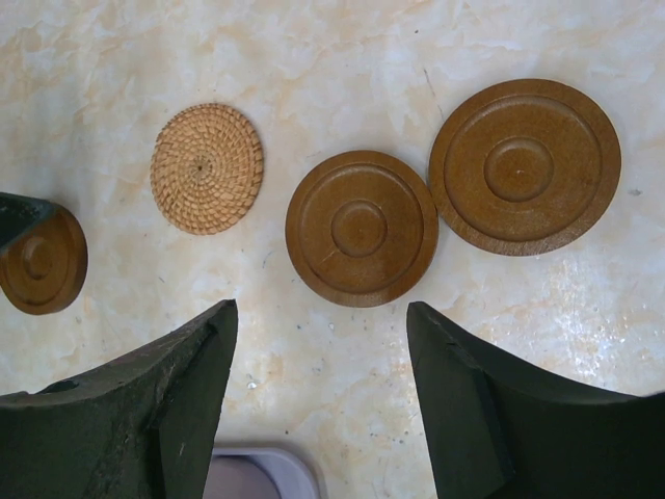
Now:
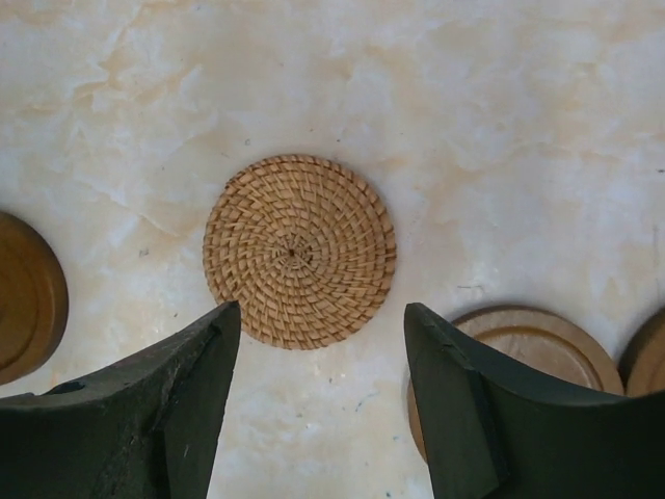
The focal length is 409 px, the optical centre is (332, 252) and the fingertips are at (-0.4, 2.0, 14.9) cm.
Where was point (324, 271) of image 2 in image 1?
[220, 172]
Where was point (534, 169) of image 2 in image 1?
[334, 62]
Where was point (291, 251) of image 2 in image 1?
[199, 167]
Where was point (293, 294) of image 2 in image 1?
[205, 195]
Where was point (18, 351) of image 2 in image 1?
[56, 292]
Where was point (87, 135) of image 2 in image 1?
[83, 139]
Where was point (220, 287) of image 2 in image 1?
[164, 204]
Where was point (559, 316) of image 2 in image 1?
[378, 152]
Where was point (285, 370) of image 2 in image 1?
[213, 251]
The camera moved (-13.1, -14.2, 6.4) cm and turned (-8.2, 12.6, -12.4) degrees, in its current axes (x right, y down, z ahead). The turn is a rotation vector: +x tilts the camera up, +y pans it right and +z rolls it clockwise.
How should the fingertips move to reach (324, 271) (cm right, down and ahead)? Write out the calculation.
In image 1: (220, 172)
Lens distortion: small
Corrected for the turn = (220, 172) rotated by (8.2, -12.6, 12.4) degrees = (138, 63)
Disparity in y = 63 − 271 = -208 px
Pixels from centre = 63 − 252 = -189 px
Depth = (focal length × move down − pixels from centre × move ahead) ÷ disparity = (409 × (-14.2) − (-189) × 6.4) ÷ (-208) = (-5807.8 − (-1209.6)) ÷ (-208) = -4598.2 ÷ (-208) = 22.1 cm
Right of the camera = (x − centre x) × depth ÷ focal length = (324 − 332) × 22.1 ÷ 409 = -0.4 cm
Down from the camera = (y − centre y) × depth ÷ focal length = (271 − 252) × 22.1 ÷ 409 = 1.0 cm
Offset = (right, down, depth) − fingertips = (-0.4, 1.0, 22.1) − (-0.4, 2.0, 14.9) = (0.0, -1.0, 7.2) cm
If I closed now, would that point be between the fingertips? no
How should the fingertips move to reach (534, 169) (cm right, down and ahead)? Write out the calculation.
In image 1: (334, 62)
Lens distortion: small
Corrected for the turn = (334, 62) rotated by (8.2, -12.6, 12.4) degrees = (292, -22)
Disparity in x = 292 − 534 = -242 px
Pixels from centre = 292 − 332 = -40 px
Depth = (focal length × move right − pixels from centre × move ahead) ÷ disparity = (409 × (-13.1) − (-40) × 6.4) ÷ (-242) = (-5357.9 − (-256)) ÷ (-242) = -5101.9 ÷ (-242) = 21.1 cm
Right of the camera = (x − centre x) × depth ÷ focal length = (534 − 332) × 21.1 ÷ 409 = 10.4 cm
Down from the camera = (y − centre y) × depth ÷ focal length = (169 − 252) × 21.1 ÷ 409 = -4.3 cm
Offset = (right, down, depth) − fingertips = (10.4, -4.3, 21.1) − (-0.4, 2.0, 14.9) = (10.8, -6.3, 6.2) cm
If I closed now, would that point be between the fingertips? no
